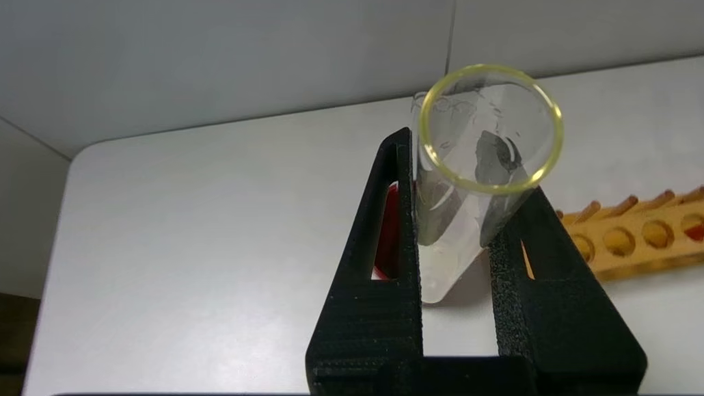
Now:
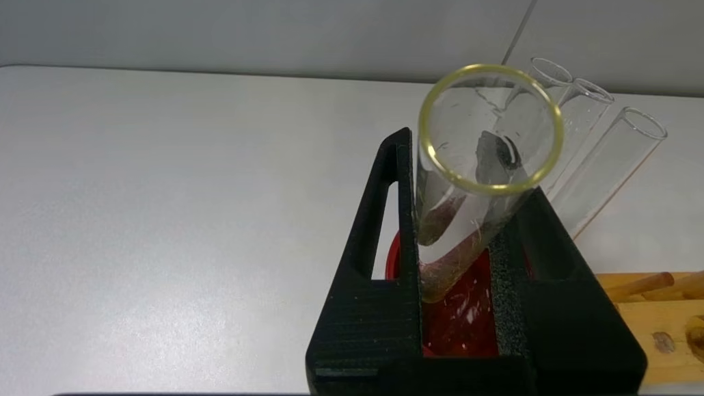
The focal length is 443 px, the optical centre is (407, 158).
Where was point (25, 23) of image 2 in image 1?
[104, 114]
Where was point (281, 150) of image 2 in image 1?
[292, 170]
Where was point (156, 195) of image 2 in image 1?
[211, 216]
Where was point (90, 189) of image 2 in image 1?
[167, 219]
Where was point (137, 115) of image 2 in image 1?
[187, 162]
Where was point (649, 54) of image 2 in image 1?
[556, 47]
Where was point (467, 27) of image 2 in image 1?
[407, 56]
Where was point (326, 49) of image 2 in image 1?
[310, 91]
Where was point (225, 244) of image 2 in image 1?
[263, 242]
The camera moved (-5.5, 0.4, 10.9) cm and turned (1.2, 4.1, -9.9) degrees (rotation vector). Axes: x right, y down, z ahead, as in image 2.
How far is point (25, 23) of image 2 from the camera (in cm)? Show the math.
Match in image 1: (104, 114)
Lens distortion: small
Corrected for the turn = (104, 114) rotated by (-1.2, -4.1, 9.9) degrees = (68, 64)
Shift in x = 68 - 25 = 43 px
Pixels from centre = 68 - 407 = -339 px
Depth = (focal length · move right - pixels from centre · move ahead) / shift = (443 · (-5.5) - (-339) · 10.9) / 43 = (-2436.5 - (-3695.1)) / 43 = 1258.6 / 43 = 29.3 cm
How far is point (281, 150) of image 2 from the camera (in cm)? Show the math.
Match in image 1: (292, 170)
Lens distortion: small
Corrected for the turn = (292, 170) rotated by (-1.2, -4.1, 9.9) degrees = (256, 156)
Shift in x = 256 - 281 = -25 px
Pixels from centre = 256 - 407 = -151 px
Depth = (focal length · move right - pixels from centre · move ahead) / shift = (443 · (-5.5) - (-151) · 10.9) / (-25) = (-2436.5 - (-1645.9)) / (-25) = -790.6 / (-25) = 31.6 cm
